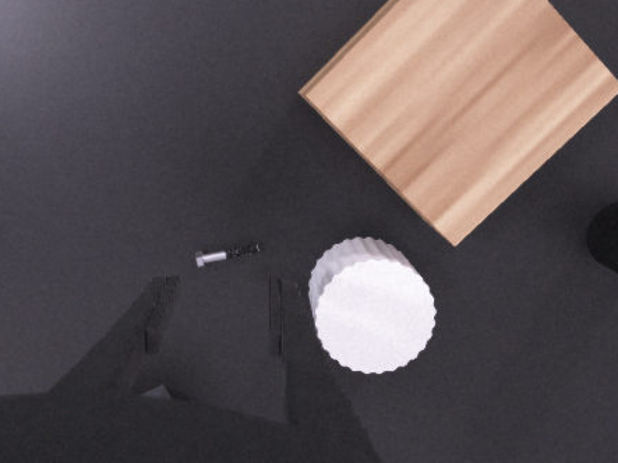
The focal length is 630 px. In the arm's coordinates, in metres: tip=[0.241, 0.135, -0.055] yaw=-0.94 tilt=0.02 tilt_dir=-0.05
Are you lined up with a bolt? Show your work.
Bolt: pixel (223, 254)
Spot straight below the gripper: (231, 244)
Offset right in the picture ≈ -0.003 m
Offset up in the picture ≈ -0.002 m
Picture right, in the arm's axes = (cos(yaw), sin(yaw)) = (cos(-0.94), sin(-0.94)) = (0.590, -0.808)
Picture up, in the arm's axes = (-sin(yaw), cos(yaw)) = (0.808, 0.590)
Move = offset right · picture right + offset up · picture up = -0.003 · (0.590, -0.808) + (-0.002) · (0.808, 0.590) = (-0.003, 0.001) m
Goal = tip + move = (0.241, 0.135) + (-0.003, 0.001) = (0.238, 0.136) m
Length of the move = √((-0.003)² + 0.001²) = 0.003 m
Lined up (within 0.02 m)? 0.003 < 0.02, so yes
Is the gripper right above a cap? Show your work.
Cap: pixel (370, 306)
Spot straight below the gripper: (231, 244)
Offset right in the picture ≈ 0.040 m
Offset up in the picture ≈ -0.011 m
Picture right, in the arm's axes = (cos(yaw), sin(yaw)) = (cos(-0.94), sin(-0.94)) = (0.590, -0.808)
Picture up, in the arm's axes = (-sin(yaw), cos(yaw)) = (0.808, 0.590)
Move = offset right · picture right + offset up · picture up = 0.040 · (0.590, -0.808) + (-0.011) · (0.808, 0.590) = (0.015, -0.039) m
Goal = tip + move = (0.241, 0.135) + (0.015, -0.039) = (0.256, 0.096) m
Length of the move = √(0.015² + (-0.039)²) = 0.042 m
Lined up (within 0.02 m)? 0.042 ≥ 0.02, so no
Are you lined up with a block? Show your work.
Block: pixel (461, 85)
Spot straight below the gripper: (231, 244)
Offset right in the picture ≈ 0.060 m
Offset up in the picture ≈ 0.052 m
Picture right, in the arm's axes = (cos(yaw), sin(yaw)) = (cos(-0.94), sin(-0.94)) = (0.590, -0.808)
Picture up, in the arm's axes = (-sin(yaw), cos(yaw)) = (0.808, 0.590)
Move = offset right · picture right + offset up · picture up = 0.060 · (0.590, -0.808) + 0.052 · (0.808, 0.590) = (0.077, -0.018) m
Goal = tip + move = (0.241, 0.135) + (0.077, -0.018) = (0.318, 0.117) m
Length of the move = √(0.077² + (-0.018)²) = 0.079 m
Lined up (within 0.02 m)? 0.079 ≥ 0.02, so no
